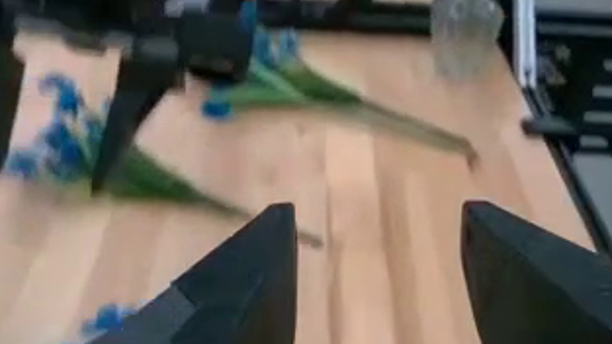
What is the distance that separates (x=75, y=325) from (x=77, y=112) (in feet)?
0.69

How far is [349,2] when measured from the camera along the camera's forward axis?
2.675 feet

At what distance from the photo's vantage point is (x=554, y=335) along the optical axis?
2.86 inches

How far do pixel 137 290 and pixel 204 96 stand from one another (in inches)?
10.88

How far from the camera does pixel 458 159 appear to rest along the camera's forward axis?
0.65 metres

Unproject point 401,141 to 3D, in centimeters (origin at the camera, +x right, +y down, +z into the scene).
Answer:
(10.1, -3.3, 66.8)

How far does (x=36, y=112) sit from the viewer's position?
0.68 meters

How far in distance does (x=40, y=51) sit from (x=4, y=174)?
0.24 meters

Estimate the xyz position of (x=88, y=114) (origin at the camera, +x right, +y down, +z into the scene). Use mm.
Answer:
(-205, -55, 599)

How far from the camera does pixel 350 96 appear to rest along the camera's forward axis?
70.5 cm

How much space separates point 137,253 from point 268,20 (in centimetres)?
41.5

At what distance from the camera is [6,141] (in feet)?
1.12

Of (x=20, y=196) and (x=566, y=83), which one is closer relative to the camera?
(x=20, y=196)

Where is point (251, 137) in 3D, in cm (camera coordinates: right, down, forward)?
(-5.7, -3.7, 66.1)

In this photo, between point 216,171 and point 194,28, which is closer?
point 194,28

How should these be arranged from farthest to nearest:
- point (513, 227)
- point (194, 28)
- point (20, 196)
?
point (20, 196), point (194, 28), point (513, 227)

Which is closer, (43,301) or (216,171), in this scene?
(43,301)

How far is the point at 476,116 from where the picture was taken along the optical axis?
2.335 ft

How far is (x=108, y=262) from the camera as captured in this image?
523 mm

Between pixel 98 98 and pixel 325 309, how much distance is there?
371 millimetres

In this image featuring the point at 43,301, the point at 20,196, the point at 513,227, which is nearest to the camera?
the point at 513,227

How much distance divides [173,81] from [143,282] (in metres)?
0.23

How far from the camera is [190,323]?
2.58 inches
